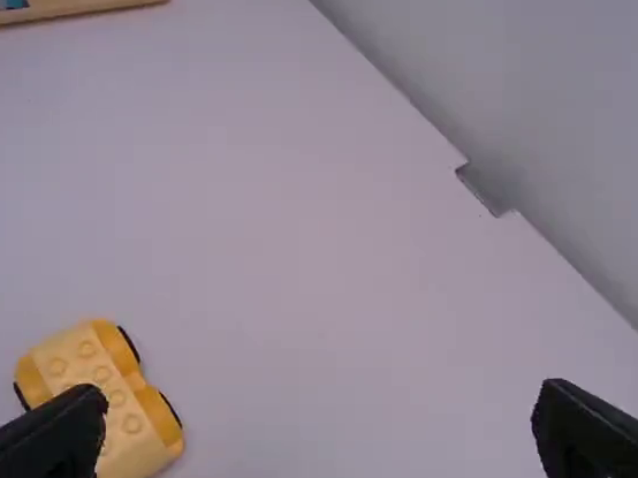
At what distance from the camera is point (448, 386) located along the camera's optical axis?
33.1cm

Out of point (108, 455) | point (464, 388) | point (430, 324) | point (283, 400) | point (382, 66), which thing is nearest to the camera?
point (108, 455)

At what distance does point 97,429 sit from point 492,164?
1.549 feet

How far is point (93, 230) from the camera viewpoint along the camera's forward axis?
0.32m

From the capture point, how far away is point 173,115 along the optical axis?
0.40m

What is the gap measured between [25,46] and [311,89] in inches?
10.37

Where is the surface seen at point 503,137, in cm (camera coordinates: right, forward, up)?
(19.1, 46.6, 10.5)

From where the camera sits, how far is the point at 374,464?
28.7 cm

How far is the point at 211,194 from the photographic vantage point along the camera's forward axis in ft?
1.20

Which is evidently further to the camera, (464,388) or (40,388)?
(464,388)

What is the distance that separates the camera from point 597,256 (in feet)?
1.44

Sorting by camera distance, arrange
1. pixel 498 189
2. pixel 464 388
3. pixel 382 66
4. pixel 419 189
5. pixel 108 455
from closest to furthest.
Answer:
pixel 108 455 → pixel 464 388 → pixel 419 189 → pixel 498 189 → pixel 382 66

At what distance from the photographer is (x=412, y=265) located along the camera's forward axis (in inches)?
15.08

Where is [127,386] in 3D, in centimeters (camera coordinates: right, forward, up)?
(-10.3, 24.0, -7.9)

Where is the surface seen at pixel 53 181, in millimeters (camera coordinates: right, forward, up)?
(-198, 335, 43)

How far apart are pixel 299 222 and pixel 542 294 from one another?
23.0 cm

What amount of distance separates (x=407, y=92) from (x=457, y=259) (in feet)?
0.77

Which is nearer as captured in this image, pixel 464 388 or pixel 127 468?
pixel 127 468

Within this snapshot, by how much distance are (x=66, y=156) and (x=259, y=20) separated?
278 mm

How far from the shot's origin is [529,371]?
357mm

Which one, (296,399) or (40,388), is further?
(296,399)

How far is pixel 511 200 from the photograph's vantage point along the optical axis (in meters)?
0.47

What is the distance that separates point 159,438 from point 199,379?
54mm
